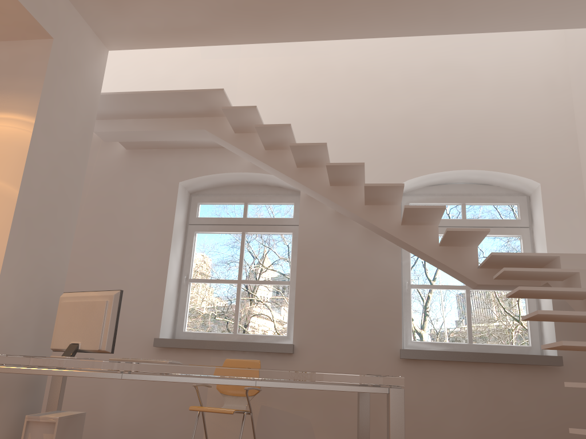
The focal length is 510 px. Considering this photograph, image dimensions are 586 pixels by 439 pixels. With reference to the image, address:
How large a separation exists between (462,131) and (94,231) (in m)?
3.93

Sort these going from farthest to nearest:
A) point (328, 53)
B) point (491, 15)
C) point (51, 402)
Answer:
point (328, 53), point (491, 15), point (51, 402)

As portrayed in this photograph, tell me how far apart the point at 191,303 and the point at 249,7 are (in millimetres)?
4439

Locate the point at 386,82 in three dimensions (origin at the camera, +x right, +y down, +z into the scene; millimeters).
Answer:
(992, -1459, 5378)

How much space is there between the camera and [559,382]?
14.0 ft

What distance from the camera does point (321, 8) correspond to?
384 cm

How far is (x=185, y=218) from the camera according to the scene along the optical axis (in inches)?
219

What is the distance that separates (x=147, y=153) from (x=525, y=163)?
388 cm

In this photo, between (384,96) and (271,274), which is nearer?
(384,96)

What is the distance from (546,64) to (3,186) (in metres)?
5.05

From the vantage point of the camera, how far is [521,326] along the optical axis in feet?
21.1

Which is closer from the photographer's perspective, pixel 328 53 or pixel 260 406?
pixel 260 406

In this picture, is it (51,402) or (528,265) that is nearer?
(51,402)

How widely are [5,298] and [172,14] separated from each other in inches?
95.2

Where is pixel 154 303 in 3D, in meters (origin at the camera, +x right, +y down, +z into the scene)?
(-1.37, 0.83, 5.01)

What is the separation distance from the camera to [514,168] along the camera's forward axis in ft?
16.1

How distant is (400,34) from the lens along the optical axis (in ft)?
13.4

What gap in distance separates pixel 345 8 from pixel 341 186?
55.7 inches

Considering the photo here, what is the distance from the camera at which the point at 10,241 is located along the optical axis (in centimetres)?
329

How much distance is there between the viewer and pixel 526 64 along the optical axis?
17.1 feet

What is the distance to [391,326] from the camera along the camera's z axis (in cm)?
461

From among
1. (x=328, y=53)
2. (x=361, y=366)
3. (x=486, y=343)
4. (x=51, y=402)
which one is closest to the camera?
(x=51, y=402)

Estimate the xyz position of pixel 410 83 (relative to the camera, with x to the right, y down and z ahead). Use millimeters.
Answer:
(1236, -1434, 5334)
